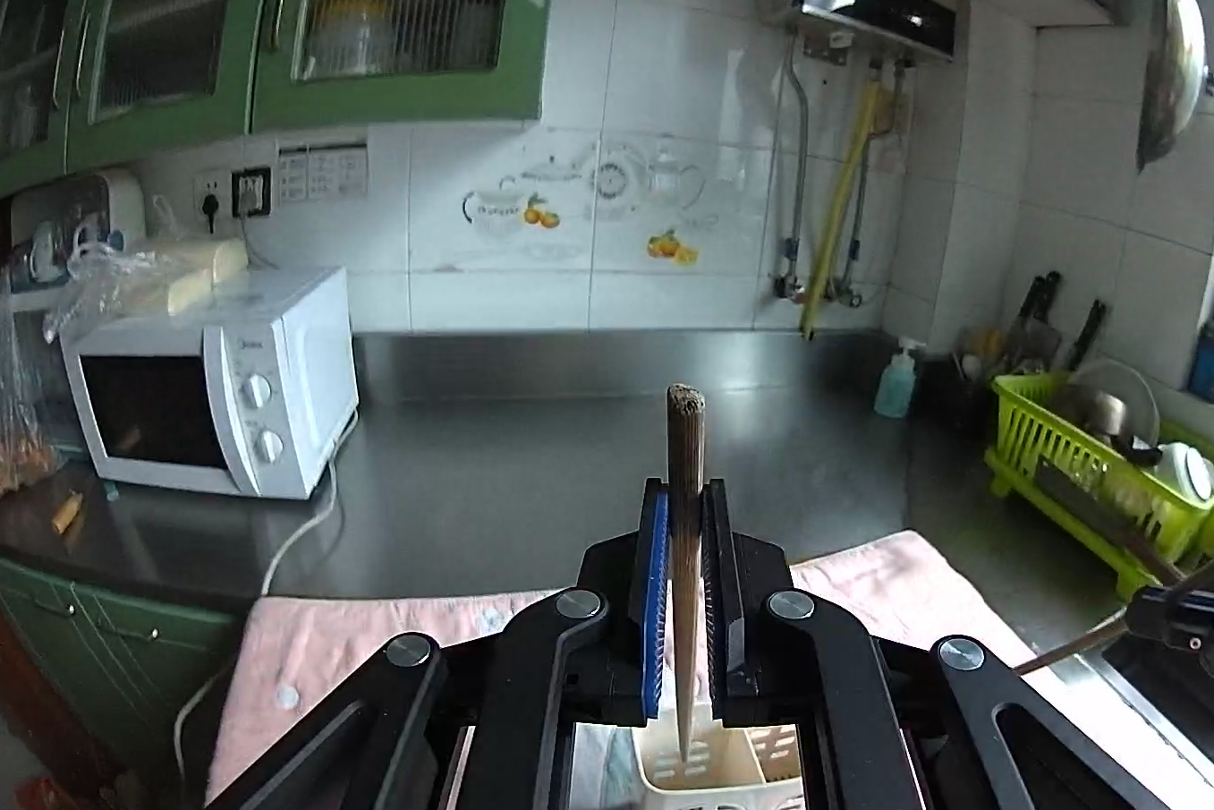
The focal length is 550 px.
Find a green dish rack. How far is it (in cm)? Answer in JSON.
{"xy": [1019, 438], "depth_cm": 74.5}
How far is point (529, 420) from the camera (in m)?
0.897
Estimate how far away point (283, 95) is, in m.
0.449
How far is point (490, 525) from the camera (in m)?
0.619
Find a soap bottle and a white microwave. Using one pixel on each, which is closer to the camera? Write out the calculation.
Soap bottle: pixel (895, 388), depth ≈ 104.4 cm
White microwave: pixel (233, 396), depth ≈ 49.7 cm
Compare the depths: 49.7 < 104.4
Closer to the camera: white microwave
